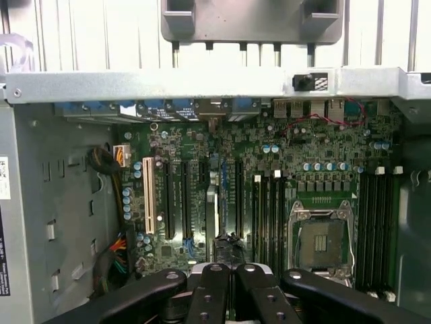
What's the range from the camera to the CPU socket at pixel (x=323, y=237)? Don't use digits.
Answer: Twelve inches
What's the range from the camera to pixel (x=60, y=255)? Don't use digits.
Answer: Eight inches
What's the range from the camera to pixel (x=43, y=185)? Don't use digits.
Answer: Seven inches
What's the range from the camera to pixel (x=52, y=104)? Don't use digits.
Answer: Seven inches
What's the range from the camera to pixel (x=221, y=21)? Don't use digits.
Answer: Twelve inches
